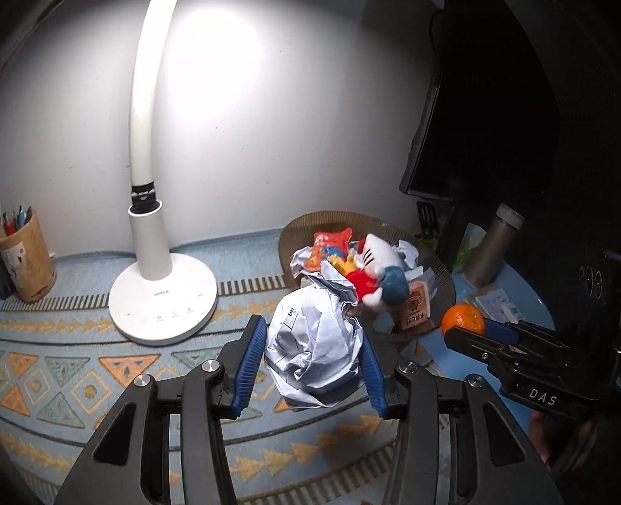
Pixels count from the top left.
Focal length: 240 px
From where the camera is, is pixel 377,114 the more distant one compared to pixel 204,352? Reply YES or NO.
YES
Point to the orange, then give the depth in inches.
464,319, 6.0 inches
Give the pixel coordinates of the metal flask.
493,249
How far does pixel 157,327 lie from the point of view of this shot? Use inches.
8.9 inches
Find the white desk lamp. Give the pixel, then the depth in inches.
163,307, 9.8 inches
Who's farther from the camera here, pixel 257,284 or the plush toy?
pixel 257,284
